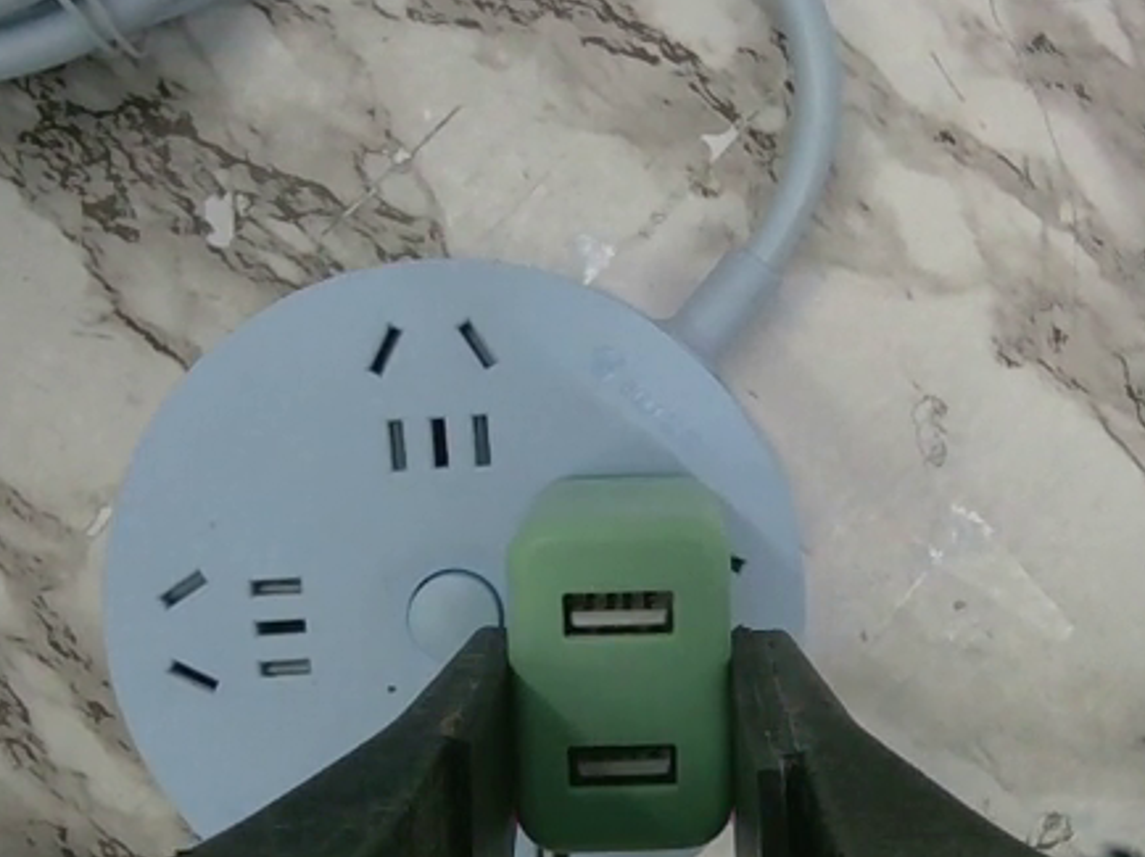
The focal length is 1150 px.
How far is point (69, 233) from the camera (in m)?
0.19
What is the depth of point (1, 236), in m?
0.19
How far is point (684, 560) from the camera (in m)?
0.13
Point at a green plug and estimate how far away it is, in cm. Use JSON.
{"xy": [618, 555], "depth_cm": 12.9}
